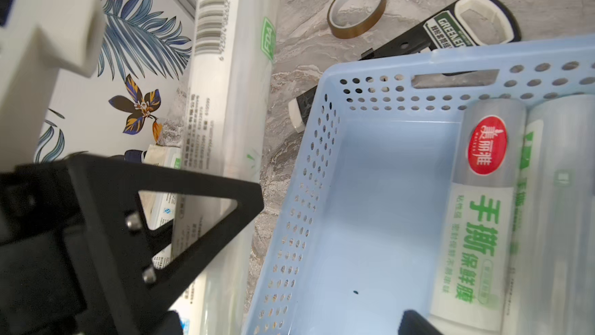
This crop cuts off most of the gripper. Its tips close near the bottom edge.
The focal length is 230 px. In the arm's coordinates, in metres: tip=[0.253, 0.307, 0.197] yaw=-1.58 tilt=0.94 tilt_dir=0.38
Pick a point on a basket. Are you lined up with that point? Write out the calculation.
Basket: pixel (352, 257)
Going straight down, the gripper lands at: (374, 307)
Error right in the picture: about -0.020 m
Error up in the picture: about 0.050 m
Picture right, in the arm's axes = (cos(yaw), sin(yaw)) = (cos(-1.58), sin(-1.58)) = (-0.009, -1.000)
Picture up, in the arm's axes = (-sin(yaw), cos(yaw)) = (1.000, -0.009)
Move = error right * picture right + error up * picture up = -0.020 * (-0.009, -1.000) + 0.050 * (1.000, -0.009) = (0.050, 0.020) m
Target = tip + move = (0.253, 0.307) + (0.050, 0.020) = (0.303, 0.327) m
Distance to move = sqrt(0.050^2 + 0.020^2) = 0.054 m
Lined up (within 0.02 m)? 0.054 >= 0.02, so no
